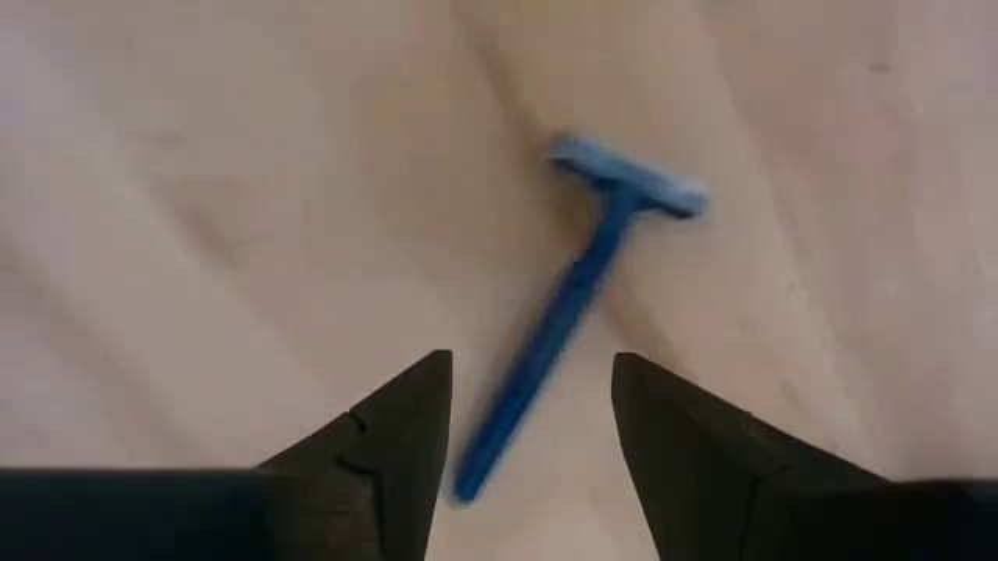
the blue razor near [580, 293] distance from fingertips: 3.6 cm
